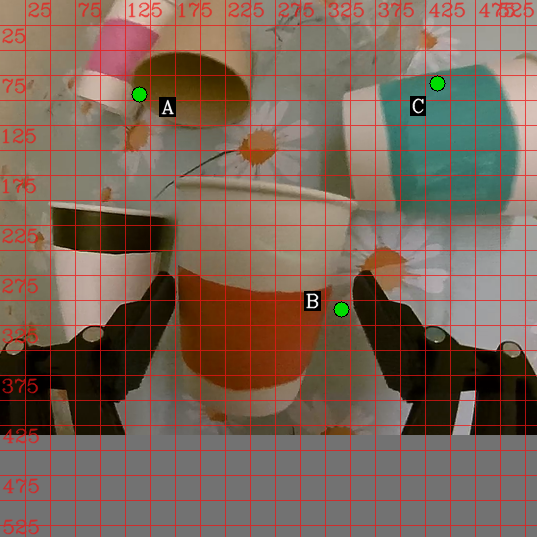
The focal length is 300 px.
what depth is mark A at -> 15.0 cm
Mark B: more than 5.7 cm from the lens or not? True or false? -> True
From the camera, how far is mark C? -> 8.6 cm
